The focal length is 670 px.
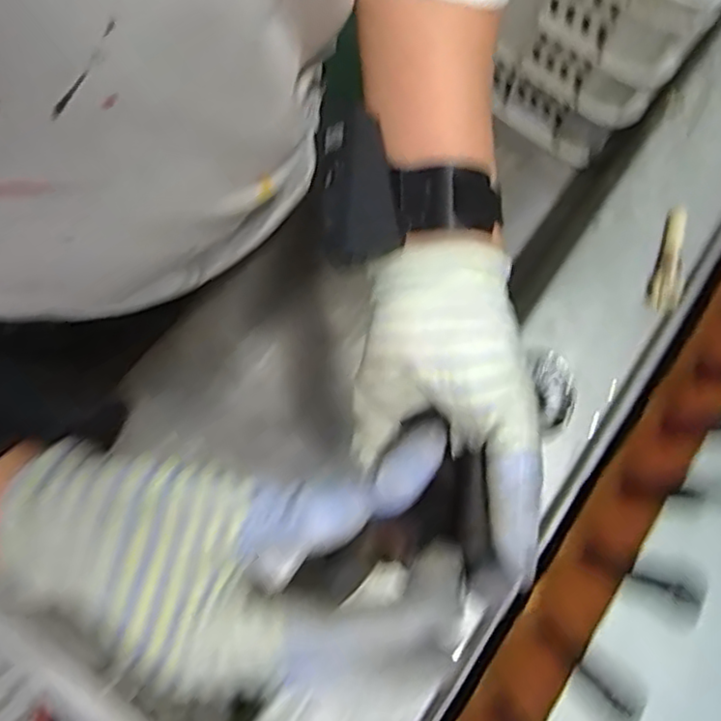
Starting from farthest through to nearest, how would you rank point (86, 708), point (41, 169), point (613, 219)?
point (613, 219), point (86, 708), point (41, 169)

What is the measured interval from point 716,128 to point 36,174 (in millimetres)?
539

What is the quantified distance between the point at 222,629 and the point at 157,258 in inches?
6.96

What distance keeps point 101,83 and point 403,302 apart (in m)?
0.155

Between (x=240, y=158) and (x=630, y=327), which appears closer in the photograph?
(x=240, y=158)

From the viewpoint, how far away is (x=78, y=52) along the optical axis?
0.194m

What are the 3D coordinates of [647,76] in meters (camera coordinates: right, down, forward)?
(0.257, -0.256, 0.548)

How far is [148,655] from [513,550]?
0.145 meters

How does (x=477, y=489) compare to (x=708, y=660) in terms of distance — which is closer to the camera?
(x=477, y=489)

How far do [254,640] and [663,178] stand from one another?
0.470 metres

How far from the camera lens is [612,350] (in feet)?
1.719

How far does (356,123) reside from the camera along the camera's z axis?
0.297 metres

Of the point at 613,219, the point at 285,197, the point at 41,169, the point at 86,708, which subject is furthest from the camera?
the point at 613,219

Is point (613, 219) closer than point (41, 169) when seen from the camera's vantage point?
No

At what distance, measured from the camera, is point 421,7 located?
0.296 m

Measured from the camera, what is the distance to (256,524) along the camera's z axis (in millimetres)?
282

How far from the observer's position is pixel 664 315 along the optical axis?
0.507 m

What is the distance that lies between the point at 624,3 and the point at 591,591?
1.406ft

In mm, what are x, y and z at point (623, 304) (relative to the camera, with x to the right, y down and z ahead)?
(215, -49, 531)

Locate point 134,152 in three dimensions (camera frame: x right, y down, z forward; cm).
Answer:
(-8.6, -8.1, 25.0)

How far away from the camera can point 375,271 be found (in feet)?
1.069

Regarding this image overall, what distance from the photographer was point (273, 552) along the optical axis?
28.2cm

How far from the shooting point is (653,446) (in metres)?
0.473
